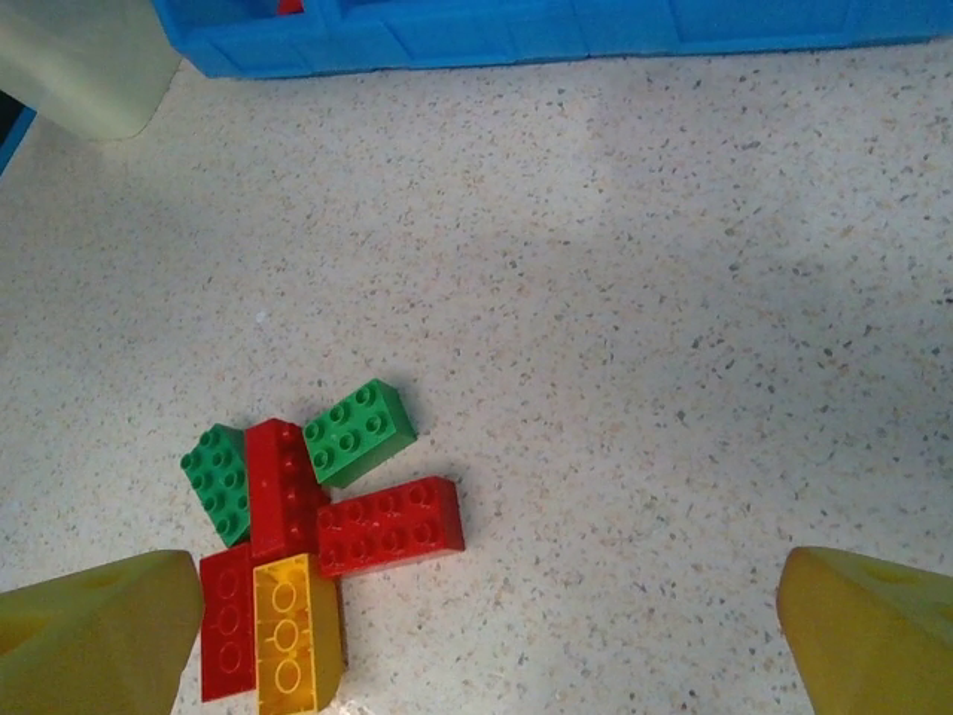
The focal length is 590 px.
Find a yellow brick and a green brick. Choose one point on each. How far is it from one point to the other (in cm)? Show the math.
Yellow brick: at (300, 654), depth ≈ 25.1 cm
Green brick: at (365, 428), depth ≈ 27.0 cm
Gap across the image ≈ 10.0 cm
Depth gap = 27.0 − 25.1 = 1.9 cm
Straight-line distance = √(gap across the image² + depth gap²) = √(10.0² + 1.9²) = 10.2 cm
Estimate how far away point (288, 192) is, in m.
0.39
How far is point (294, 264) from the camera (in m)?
0.36
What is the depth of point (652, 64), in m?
0.30
